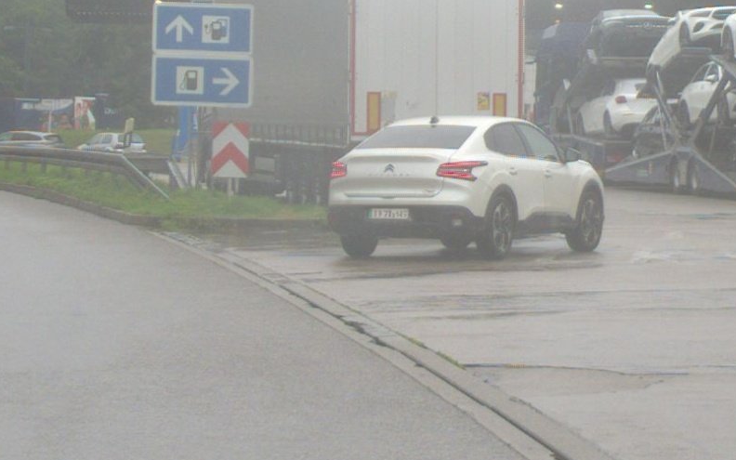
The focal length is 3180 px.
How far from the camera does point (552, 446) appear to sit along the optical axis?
15.0 m

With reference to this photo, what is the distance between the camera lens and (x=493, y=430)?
15.9 m

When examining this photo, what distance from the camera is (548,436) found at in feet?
51.5

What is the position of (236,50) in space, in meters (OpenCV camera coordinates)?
(-1.97, -2.67, 47.78)

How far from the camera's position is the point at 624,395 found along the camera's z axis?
17.9m

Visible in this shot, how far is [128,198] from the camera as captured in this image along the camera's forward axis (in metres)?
47.5

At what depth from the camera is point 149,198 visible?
45551mm

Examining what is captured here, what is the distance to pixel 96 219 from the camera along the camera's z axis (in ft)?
156

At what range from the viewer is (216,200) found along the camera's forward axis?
145 ft

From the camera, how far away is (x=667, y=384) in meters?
18.4
